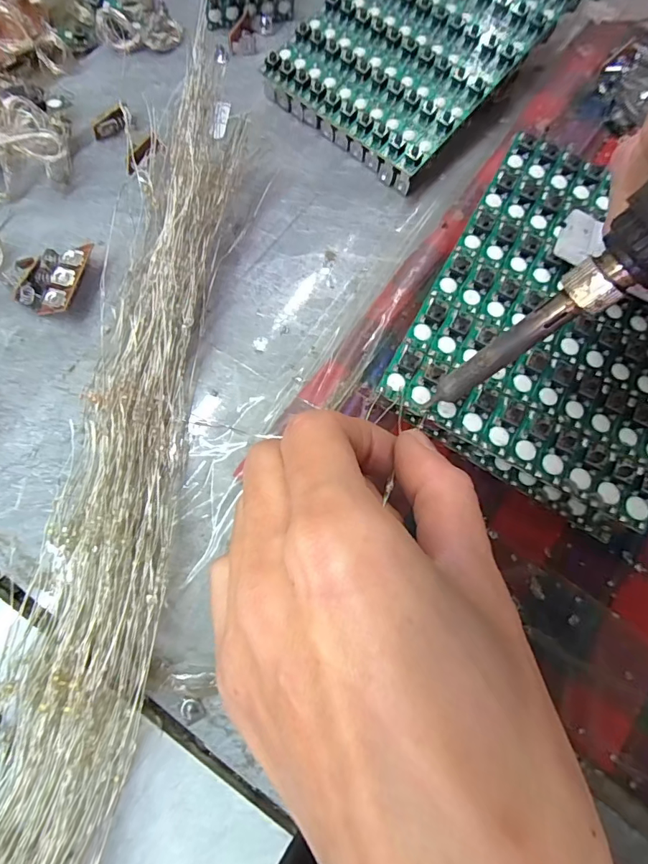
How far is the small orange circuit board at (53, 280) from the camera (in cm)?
19.3
